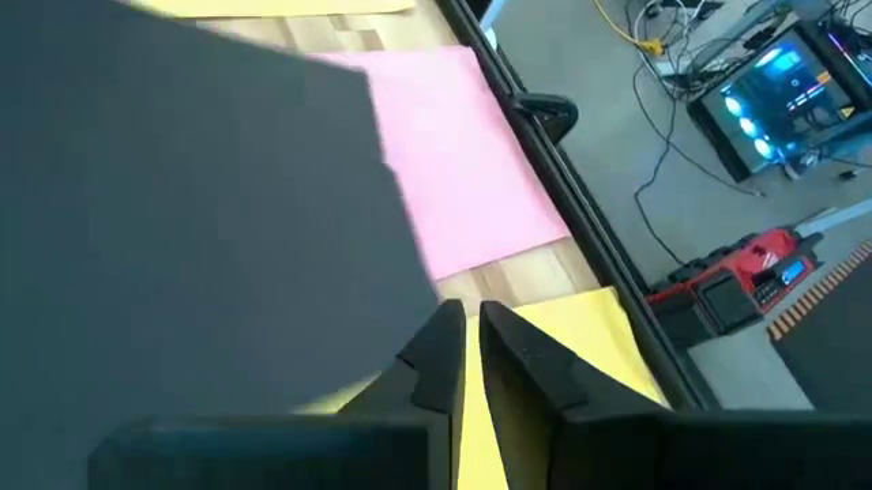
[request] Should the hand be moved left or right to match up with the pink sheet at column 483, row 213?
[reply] right
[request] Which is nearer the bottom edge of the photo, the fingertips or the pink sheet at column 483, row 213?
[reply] The fingertips.
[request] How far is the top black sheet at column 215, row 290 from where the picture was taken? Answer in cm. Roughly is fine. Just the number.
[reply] 28
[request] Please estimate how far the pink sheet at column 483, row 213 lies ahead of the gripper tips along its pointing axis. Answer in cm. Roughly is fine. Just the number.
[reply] 29
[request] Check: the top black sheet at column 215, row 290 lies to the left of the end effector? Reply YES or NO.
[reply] YES.
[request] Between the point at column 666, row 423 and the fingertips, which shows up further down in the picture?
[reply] The point at column 666, row 423.
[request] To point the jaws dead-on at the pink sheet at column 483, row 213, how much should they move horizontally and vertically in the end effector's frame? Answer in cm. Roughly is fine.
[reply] 3 right, 6 down
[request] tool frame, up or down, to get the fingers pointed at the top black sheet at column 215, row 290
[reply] down
